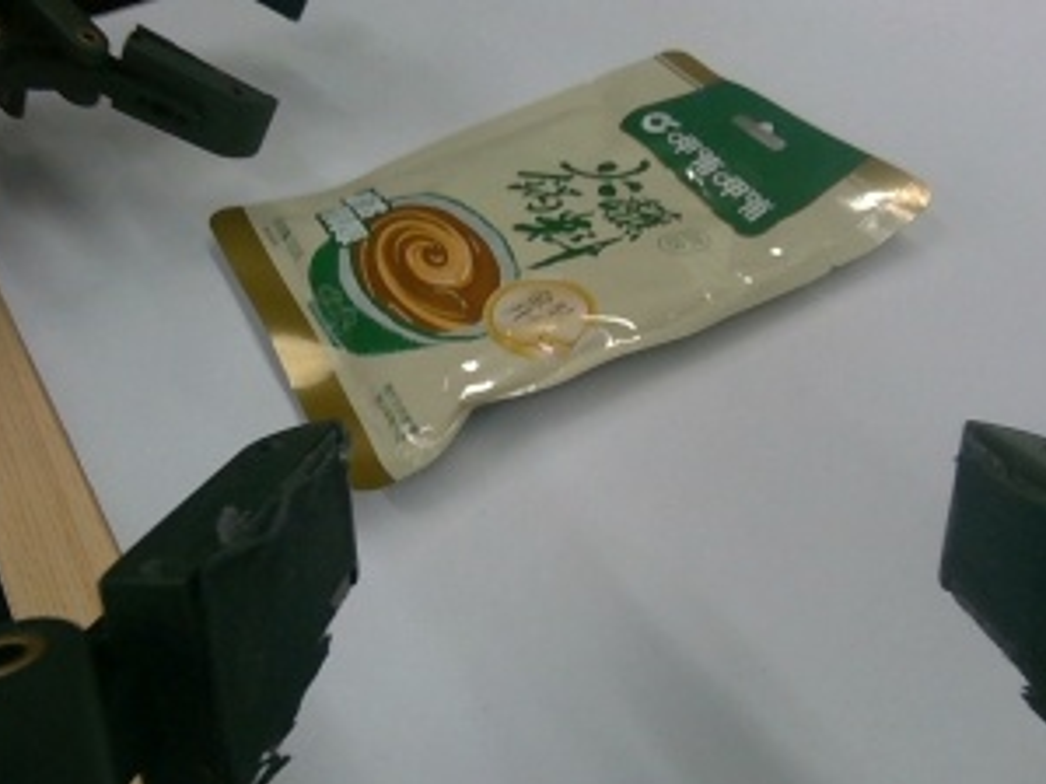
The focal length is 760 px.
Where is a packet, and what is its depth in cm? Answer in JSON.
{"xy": [543, 246], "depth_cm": 21.8}
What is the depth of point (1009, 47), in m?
0.291
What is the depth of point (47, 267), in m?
0.241
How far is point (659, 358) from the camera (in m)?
0.209
